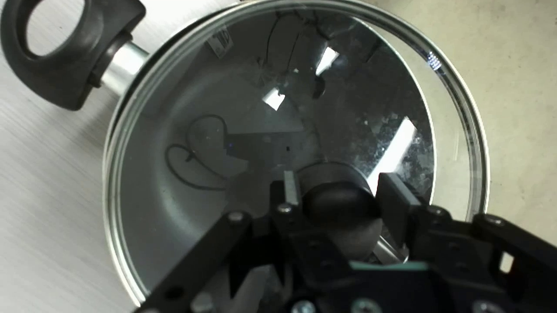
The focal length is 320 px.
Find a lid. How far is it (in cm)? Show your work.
Position in the image: (296, 85)
Edge pixels: (105, 173), (464, 84)
Size in the image = √((464 - 105)² + (173 - 84)²) = 370 px
Actual size ≈ 23.1 cm
Distance = focal length · actual size / size in the image = 320 · 23.1 / 370 = 20.0 cm
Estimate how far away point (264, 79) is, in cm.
20.5
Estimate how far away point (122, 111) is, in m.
0.18
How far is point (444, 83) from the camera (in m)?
0.21
